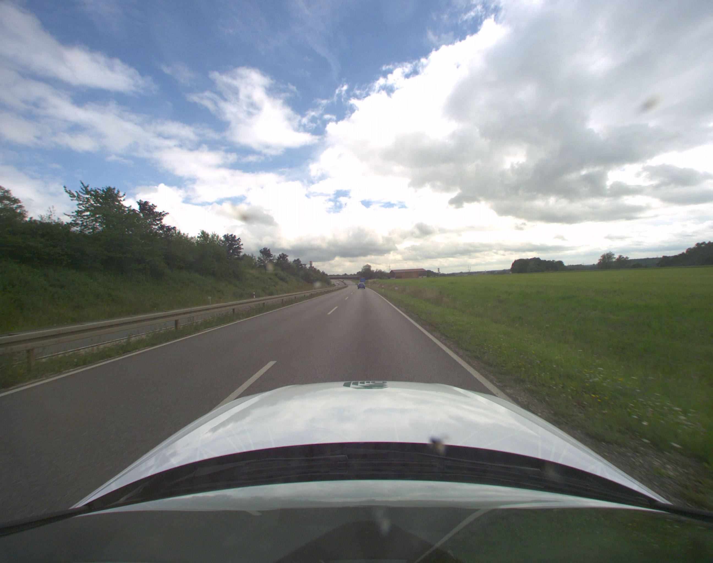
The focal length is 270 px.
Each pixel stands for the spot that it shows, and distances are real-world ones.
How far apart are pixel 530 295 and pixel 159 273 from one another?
120ft

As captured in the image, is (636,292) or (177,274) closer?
(636,292)

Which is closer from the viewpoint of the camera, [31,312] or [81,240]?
[31,312]

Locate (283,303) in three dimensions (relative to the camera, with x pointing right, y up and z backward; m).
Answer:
(-5.98, -1.78, -20.48)

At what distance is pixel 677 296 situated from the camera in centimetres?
884

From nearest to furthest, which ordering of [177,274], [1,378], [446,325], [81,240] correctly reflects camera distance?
[1,378] → [446,325] → [81,240] → [177,274]

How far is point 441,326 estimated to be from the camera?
8462mm

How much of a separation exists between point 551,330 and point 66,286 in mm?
30610

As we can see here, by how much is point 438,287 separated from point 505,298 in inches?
519

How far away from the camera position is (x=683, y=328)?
5.83m

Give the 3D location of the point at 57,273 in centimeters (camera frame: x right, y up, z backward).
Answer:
(-2414, 49, -2117)

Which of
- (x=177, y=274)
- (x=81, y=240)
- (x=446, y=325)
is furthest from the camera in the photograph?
(x=177, y=274)

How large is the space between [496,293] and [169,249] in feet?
125

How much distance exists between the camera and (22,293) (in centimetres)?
1730

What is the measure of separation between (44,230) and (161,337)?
24.5 meters

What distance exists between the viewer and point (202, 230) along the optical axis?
41.2 metres

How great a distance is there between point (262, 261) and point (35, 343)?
239 feet

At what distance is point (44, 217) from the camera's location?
25.2 metres

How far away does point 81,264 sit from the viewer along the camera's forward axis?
902 inches

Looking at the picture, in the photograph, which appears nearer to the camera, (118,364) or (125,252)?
(118,364)

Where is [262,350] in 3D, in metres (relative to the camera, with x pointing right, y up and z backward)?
(-2.30, -1.62, -6.17)

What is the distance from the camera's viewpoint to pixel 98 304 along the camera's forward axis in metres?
20.8

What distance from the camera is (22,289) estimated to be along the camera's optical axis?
17554mm
